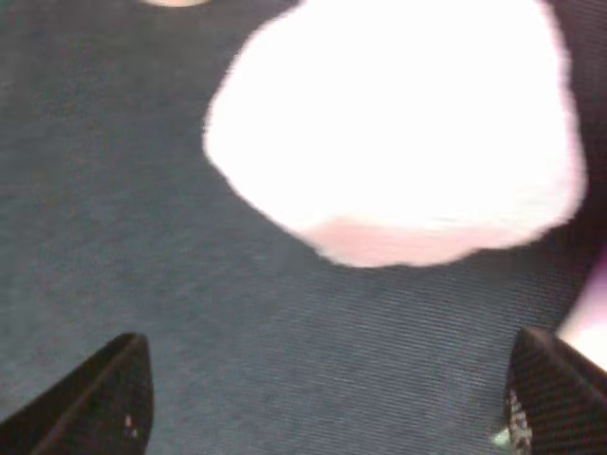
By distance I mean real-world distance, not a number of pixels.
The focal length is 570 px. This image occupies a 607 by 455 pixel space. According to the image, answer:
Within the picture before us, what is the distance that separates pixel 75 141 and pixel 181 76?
0.160 feet

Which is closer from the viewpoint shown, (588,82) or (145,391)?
(145,391)

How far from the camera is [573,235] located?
228mm

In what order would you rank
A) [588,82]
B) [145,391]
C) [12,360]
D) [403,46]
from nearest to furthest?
[145,391], [403,46], [588,82], [12,360]

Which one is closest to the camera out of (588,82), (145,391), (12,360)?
(145,391)

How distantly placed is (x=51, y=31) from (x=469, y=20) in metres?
0.151

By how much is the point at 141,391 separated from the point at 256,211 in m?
0.118

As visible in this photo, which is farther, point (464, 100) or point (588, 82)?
point (588, 82)

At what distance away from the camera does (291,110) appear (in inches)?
6.22

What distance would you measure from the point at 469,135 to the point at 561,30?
0.085 m

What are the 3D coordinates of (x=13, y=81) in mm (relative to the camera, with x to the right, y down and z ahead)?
(-111, -56, 218)

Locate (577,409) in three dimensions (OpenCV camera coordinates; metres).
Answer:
(0.044, 0.029, 0.095)

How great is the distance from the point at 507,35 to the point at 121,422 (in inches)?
5.15

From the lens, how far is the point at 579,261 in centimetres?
23.0

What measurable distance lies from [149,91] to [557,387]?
17.5 cm

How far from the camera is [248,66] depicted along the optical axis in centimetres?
15.9

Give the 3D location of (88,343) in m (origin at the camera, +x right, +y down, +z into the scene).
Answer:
(-0.092, 0.047, 0.244)

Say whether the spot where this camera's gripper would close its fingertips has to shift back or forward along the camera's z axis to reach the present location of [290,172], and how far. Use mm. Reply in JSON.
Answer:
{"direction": "forward", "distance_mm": 42}

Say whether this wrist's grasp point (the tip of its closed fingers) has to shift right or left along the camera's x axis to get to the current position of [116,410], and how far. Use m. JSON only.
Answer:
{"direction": "left", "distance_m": 0.038}

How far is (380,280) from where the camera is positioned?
0.769ft

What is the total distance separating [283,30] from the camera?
0.498 feet

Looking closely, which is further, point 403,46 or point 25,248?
point 25,248

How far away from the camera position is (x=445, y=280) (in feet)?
0.766

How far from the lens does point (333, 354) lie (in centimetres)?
24.3

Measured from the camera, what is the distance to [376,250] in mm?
176

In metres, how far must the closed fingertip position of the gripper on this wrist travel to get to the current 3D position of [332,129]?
0.068

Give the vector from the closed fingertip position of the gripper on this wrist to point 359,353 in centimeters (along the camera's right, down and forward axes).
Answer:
(1.8, 2.1, 11.9)
